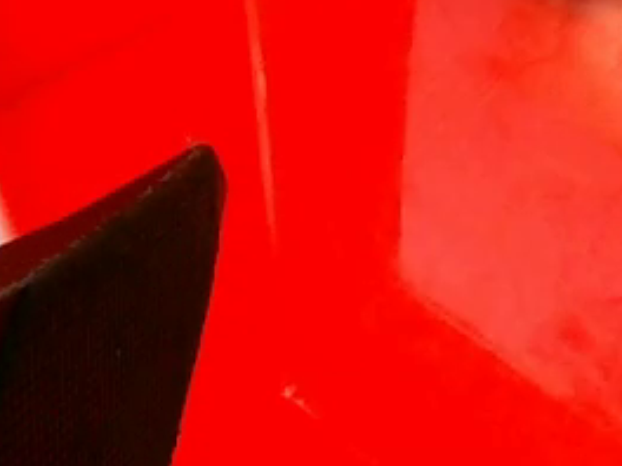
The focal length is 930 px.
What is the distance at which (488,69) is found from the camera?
0.190m

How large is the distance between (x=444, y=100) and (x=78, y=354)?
12.3 cm

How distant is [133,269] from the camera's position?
118mm

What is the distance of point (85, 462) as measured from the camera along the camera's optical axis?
4.24 inches

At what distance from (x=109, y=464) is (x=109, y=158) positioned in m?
0.137

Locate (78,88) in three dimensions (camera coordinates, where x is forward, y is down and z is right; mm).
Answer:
(219, -34, -52)

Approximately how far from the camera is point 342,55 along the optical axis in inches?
8.97

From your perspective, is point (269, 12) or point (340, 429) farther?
point (340, 429)

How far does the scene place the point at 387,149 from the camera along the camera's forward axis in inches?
9.33

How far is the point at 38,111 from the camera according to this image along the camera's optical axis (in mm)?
216

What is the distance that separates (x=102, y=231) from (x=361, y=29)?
11.8 cm

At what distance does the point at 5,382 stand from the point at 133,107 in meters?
0.150

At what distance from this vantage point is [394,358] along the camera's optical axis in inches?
12.02

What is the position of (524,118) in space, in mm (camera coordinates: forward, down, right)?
(191, -25, 45)

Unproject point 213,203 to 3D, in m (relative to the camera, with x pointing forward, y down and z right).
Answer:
(0.147, -0.006, -0.015)

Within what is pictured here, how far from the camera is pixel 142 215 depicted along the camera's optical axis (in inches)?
4.81

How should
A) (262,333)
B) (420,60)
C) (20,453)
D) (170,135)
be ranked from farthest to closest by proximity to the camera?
(262,333) → (170,135) → (420,60) → (20,453)

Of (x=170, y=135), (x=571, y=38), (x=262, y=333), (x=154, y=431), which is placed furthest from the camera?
(x=262, y=333)

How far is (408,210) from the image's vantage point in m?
0.247

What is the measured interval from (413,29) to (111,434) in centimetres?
11.9

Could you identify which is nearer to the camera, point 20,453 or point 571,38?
point 20,453

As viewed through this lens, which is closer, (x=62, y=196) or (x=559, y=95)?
(x=559, y=95)

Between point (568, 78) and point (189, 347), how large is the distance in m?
0.089
